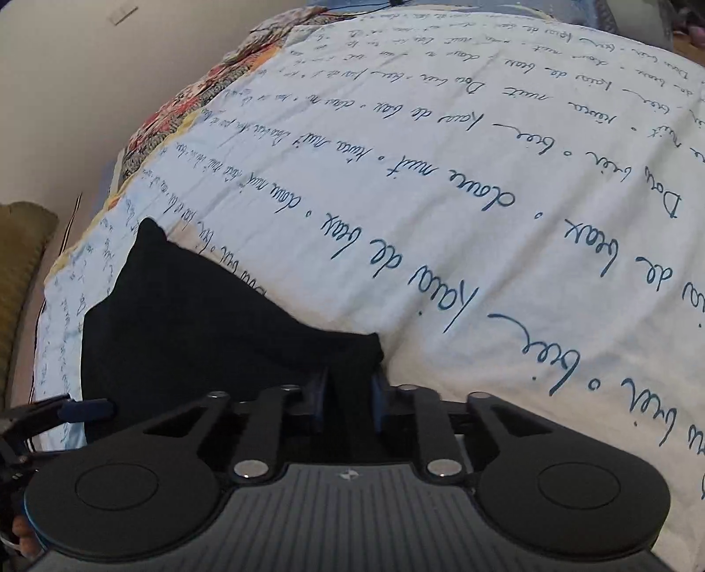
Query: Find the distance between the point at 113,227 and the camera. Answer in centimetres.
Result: around 43.9 cm
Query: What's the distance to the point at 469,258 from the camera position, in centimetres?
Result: around 15.8 cm
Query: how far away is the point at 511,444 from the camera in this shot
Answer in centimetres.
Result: around 6.1 cm
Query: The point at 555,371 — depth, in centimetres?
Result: around 11.6 cm
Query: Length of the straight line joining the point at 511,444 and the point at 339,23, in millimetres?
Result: around 840 mm
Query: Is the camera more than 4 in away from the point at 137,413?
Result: yes
